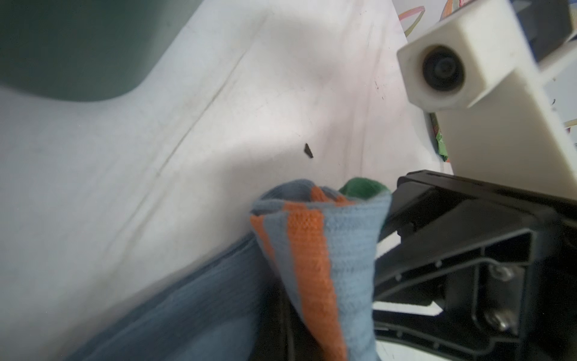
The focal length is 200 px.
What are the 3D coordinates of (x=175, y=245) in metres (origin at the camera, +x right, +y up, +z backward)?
(-0.042, -0.024, -0.076)

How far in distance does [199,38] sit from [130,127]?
5.7cm

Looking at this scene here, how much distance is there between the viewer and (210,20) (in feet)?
0.358

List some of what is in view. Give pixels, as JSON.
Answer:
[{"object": "socks", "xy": [331, 250]}]

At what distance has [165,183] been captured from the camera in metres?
0.078

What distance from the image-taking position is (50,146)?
0.061 metres

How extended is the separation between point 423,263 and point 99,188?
4.63 inches

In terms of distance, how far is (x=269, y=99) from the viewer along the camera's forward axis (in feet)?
0.408

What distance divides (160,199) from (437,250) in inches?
4.24

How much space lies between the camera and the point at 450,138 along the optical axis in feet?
0.376

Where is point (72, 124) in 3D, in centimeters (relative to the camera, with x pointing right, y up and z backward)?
(-6.9, 1.5, -6.5)

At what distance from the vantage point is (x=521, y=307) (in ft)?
0.248

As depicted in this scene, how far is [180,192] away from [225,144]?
1.18 inches

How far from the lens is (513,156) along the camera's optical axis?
9.0cm

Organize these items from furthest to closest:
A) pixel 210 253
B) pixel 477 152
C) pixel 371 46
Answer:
pixel 371 46
pixel 477 152
pixel 210 253

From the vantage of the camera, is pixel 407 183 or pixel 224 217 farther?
pixel 407 183

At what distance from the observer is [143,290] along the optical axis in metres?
0.068

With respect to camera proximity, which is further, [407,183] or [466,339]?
[407,183]
